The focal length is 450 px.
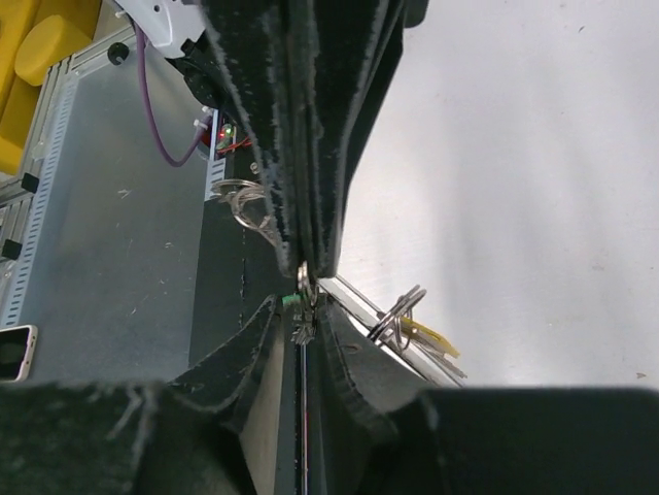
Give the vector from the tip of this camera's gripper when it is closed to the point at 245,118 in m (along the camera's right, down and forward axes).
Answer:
(-0.009, -0.049, -0.046)

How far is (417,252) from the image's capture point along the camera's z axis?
0.406 metres

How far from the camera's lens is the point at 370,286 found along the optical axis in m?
0.413

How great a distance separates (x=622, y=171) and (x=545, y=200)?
58 millimetres

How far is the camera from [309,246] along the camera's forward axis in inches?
4.82

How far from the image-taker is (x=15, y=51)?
7.043 feet

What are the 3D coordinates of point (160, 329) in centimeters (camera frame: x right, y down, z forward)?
(-19.6, 9.5, 50.1)

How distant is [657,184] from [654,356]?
12.9 cm

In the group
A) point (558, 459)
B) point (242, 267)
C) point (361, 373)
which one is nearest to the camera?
point (558, 459)

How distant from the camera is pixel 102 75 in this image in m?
0.779

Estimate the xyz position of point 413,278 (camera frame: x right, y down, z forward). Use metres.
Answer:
(0.073, 0.028, 0.398)

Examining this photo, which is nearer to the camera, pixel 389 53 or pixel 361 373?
pixel 361 373

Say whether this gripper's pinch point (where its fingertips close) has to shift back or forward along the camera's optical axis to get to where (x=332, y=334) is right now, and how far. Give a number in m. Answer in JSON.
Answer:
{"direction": "back", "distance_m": 0.043}

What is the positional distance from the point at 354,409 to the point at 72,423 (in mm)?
39

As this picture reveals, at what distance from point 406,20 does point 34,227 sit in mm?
754

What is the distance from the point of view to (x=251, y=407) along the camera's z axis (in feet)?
0.209

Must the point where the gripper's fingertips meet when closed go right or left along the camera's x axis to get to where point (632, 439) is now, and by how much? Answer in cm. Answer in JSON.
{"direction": "right", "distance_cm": 3.2}

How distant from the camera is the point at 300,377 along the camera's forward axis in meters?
0.410

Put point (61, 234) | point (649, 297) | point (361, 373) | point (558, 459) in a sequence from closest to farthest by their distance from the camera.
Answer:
point (558, 459)
point (361, 373)
point (649, 297)
point (61, 234)

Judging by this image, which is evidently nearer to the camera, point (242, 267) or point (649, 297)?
point (649, 297)

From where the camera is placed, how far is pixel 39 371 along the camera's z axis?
1.854 ft

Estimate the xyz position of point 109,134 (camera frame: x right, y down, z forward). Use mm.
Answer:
(-357, -183, 698)

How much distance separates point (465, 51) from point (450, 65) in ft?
0.068

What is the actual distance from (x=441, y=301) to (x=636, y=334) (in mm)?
135

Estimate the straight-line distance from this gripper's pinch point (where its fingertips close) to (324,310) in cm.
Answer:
2.5

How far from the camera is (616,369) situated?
0.314 metres
